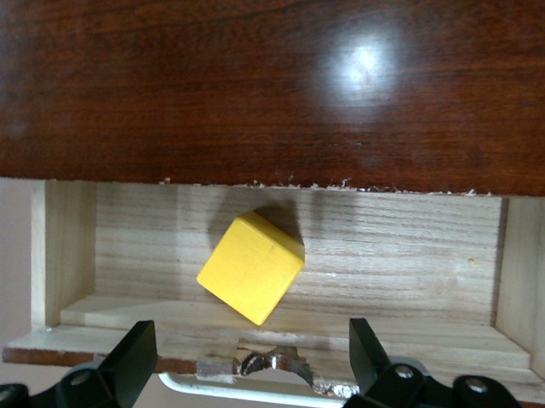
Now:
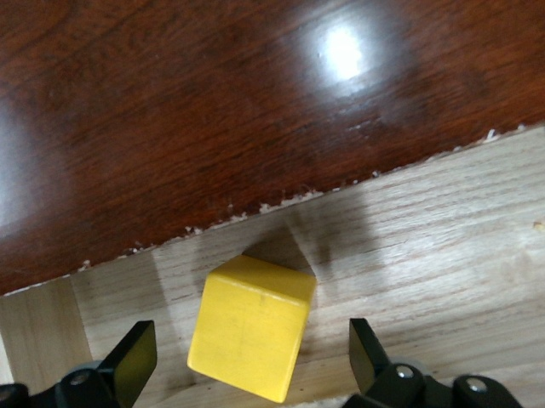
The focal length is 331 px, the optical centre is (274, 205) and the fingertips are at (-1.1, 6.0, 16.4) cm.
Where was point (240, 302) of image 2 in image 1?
[255, 245]
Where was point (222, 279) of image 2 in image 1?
[245, 224]
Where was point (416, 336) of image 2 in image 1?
[361, 312]
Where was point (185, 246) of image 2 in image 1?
[208, 189]
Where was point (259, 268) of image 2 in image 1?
[268, 225]
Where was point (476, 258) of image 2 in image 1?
[422, 271]
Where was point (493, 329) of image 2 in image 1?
[415, 322]
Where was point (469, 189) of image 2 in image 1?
[436, 221]
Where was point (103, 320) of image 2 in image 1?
[115, 226]
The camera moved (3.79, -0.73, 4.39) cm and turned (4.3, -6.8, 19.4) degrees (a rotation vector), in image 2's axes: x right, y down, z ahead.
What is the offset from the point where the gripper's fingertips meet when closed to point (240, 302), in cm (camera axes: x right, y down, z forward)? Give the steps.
Same point in image 1: (255, 245)
Lens distortion: small
Corrected for the turn = (255, 245) rotated by (-4.3, 6.8, -19.4) degrees = (312, 268)
Parallax in x = 312 - 240 = 72 px
Pixels from centre = 312 - 274 = 38 px
Depth = (focal length × move right - pixels from centre × move ahead) / parallax = (331 × 3.79 - 38 × 4.39) / 72 = (1254.49 - 166.82) / 72 = 1087.67 / 72 = 15.1 cm
Right of the camera = (x - centre x) × depth / focal length = (240 - 274) × 15.1 / 331 = -1.6 cm
Down from the camera = (y - centre y) × depth / focal length = (302 - 205) × 15.1 / 331 = 4.4 cm
Offset = (right, down, depth) - fingertips = (-1.6, 4.4, 15.1) - (-1.1, 6.0, 16.4) = (-0.5, -1.6, -1.3) cm
Would closing now pinch that exact spot? maybe
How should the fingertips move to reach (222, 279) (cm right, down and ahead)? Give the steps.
Same point in image 1: (245, 224)
Lens distortion: small
Corrected for the turn = (245, 224) rotated by (-4.3, 6.8, -19.4) degrees = (296, 251)
Parallax in x = 296 - 222 = 74 px
Pixels from centre = 296 - 274 = 22 px
Depth = (focal length × move right - pixels from centre × move ahead) / parallax = (331 × 3.79 - 22 × 4.39) / 74 = (1254.49 - 96.58) / 74 = 1157.91 / 74 = 15.6 cm
Right of the camera = (x - centre x) × depth / focal length = (222 - 274) × 15.6 / 331 = -2.5 cm
Down from the camera = (y - centre y) × depth / focal length = (279 - 205) × 15.6 / 331 = 3.5 cm
Offset = (right, down, depth) - fingertips = (-2.5, 3.5, 15.6) - (-1.1, 6.0, 16.4) = (-1.4, -2.5, -0.8) cm
Would closing now pinch that exact spot? no
